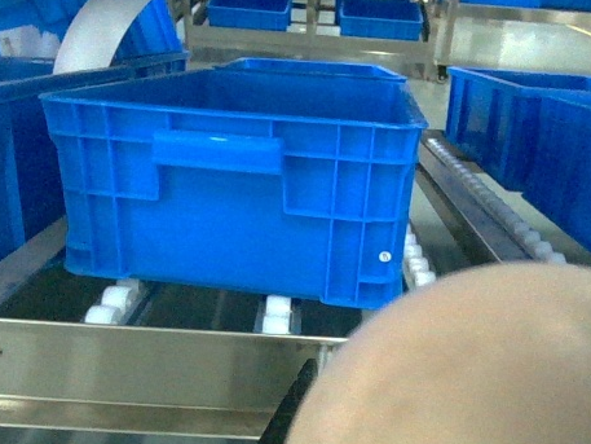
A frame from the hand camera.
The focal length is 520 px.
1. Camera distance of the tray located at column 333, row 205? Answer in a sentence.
The camera is 415 mm from the tray located at column 333, row 205.
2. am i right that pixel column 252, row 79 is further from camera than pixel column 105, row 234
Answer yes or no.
yes
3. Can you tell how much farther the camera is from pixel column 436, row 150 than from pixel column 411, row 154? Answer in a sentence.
That's about 748 mm.
